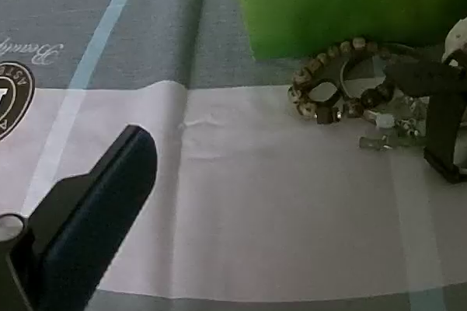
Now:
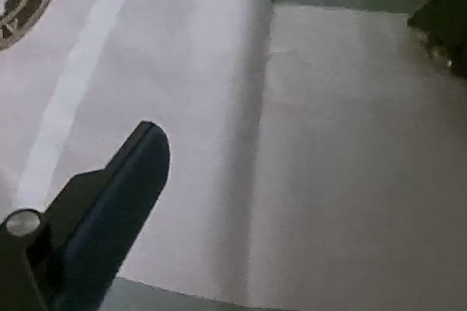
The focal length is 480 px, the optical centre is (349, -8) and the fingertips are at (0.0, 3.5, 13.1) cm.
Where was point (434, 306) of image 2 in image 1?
[312, 293]
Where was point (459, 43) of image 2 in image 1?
[324, 100]
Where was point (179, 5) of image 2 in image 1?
[122, 98]
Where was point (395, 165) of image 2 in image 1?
[277, 193]
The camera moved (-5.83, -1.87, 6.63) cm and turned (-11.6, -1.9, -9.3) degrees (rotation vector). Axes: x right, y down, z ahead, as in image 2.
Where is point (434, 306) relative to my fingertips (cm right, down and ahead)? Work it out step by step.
Match in image 1: (312, 293)
Lens distortion: large, but it has little effect on this depth
Without the rotation = (312, 293) rotated by (11.6, 1.9, 9.3) degrees = (295, 164)
Parallax in y = 164 − 306 = -142 px
Pixels from centre = 164 − (-8) = 172 px
Depth = (focal length × move down − pixels from centre × move ahead) / parallax = (480 × (-1.87) − 172 × 6.63) / (-142) = (-897.6 − 1140.36) / (-142) = -2037.96 / (-142) = 14.4 cm
Right of the camera ≈ 3.1 cm
Down from the camera ≈ 11.3 cm
From the fingertips = (right, down, depth) − fingertips = (3.1, 11.3, 14.4) − (0.0, 3.5, 13.1) = (3.1, 7.8, 1.3) cm
Would the fingertips close on that exact spot? no
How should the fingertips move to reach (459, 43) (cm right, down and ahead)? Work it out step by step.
Match in image 1: (324, 100)
Lens distortion: small
Without the rotation = (324, 100) rotated by (11.6, 1.9, 9.3) degrees = (331, -3)
Parallax in x = 331 − 459 = -128 px
Pixels from centre = 331 − 349 = -18 px
Depth = (focal length × move right − pixels from centre × move ahead) / parallax = (480 × (-5.83) − (-18) × 6.63) / (-128) = (-2798.4 − (-119.34)) / (-128) = -2679.06 / (-128) = 20.9 cm
Right of the camera = (x − centre x) × depth / focal length = (459 − 349) × 20.9 / 480 = 4.8 cm
Down from the camera = (y − centre y) × depth / focal length = (43 − (-8)) × 20.9 / 480 = 2.2 cm
From the fingertips = (right, down, depth) − fingertips = (4.8, 2.2, 20.9) − (0.0, 3.5, 13.1) = (4.8, -1.3, 7.8) cm
Would the fingertips close on that exact spot? no
